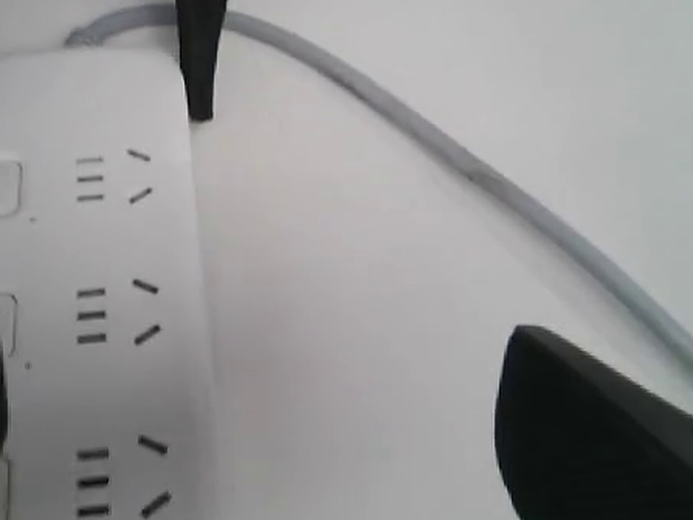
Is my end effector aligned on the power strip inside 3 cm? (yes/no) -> No
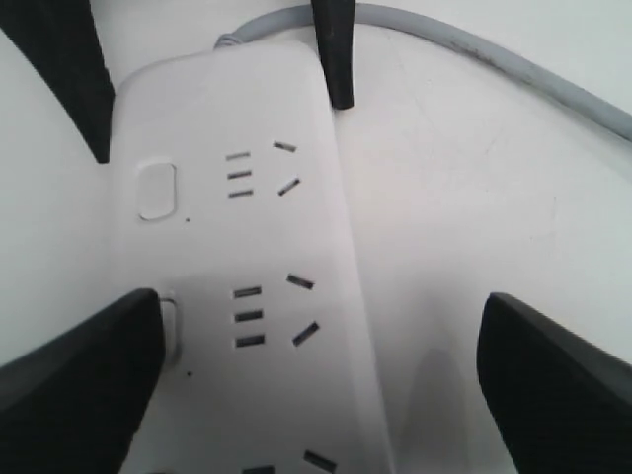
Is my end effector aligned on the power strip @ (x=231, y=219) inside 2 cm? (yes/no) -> No
